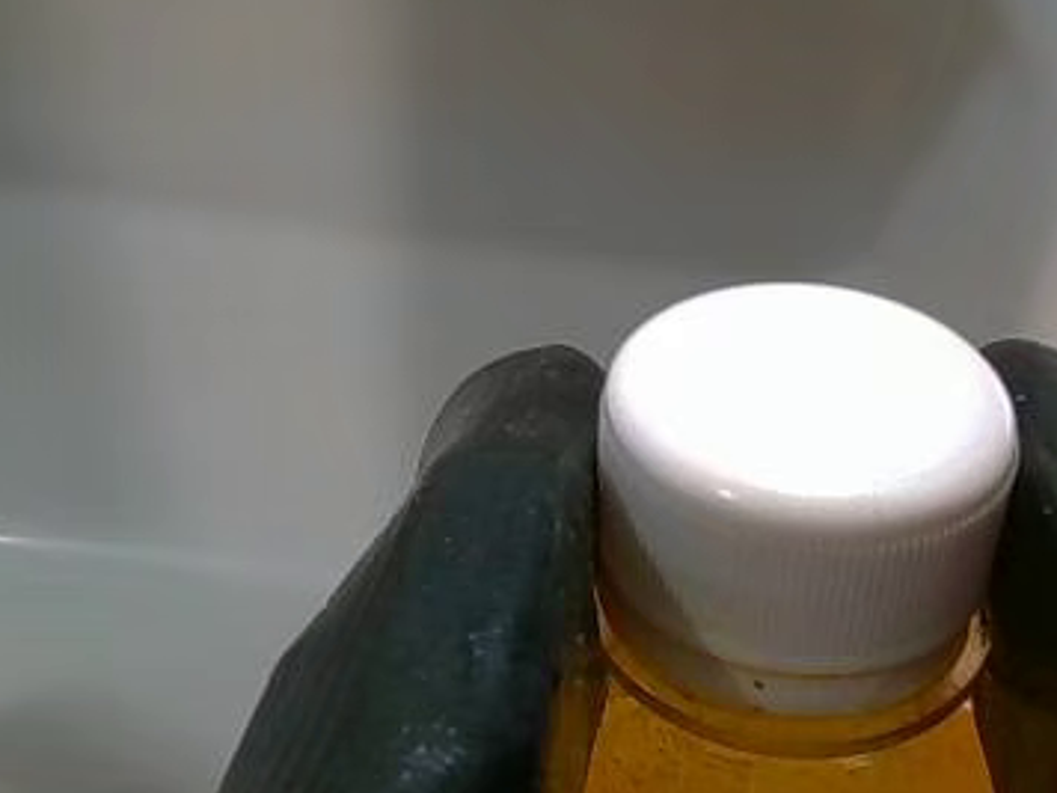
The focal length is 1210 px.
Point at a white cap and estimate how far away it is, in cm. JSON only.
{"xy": [806, 438], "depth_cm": 7.5}
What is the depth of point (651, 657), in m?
0.078
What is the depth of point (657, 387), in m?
0.079
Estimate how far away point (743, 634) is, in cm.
7.4
